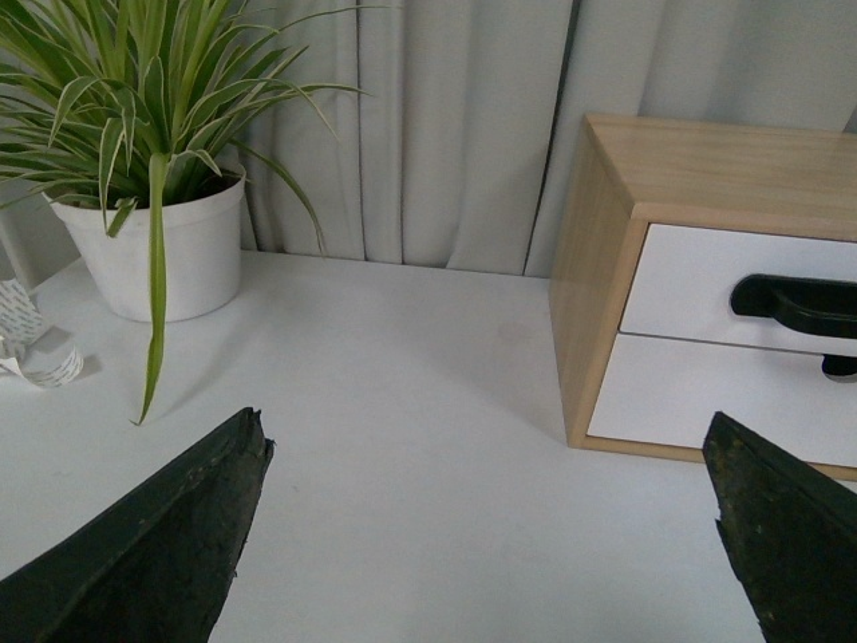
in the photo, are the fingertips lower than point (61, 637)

no

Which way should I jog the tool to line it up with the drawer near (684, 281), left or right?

right

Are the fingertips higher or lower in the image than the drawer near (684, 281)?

lower

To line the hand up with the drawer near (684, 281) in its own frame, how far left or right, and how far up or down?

15.7cm right; 7.6cm down

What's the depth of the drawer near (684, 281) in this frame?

34.4cm

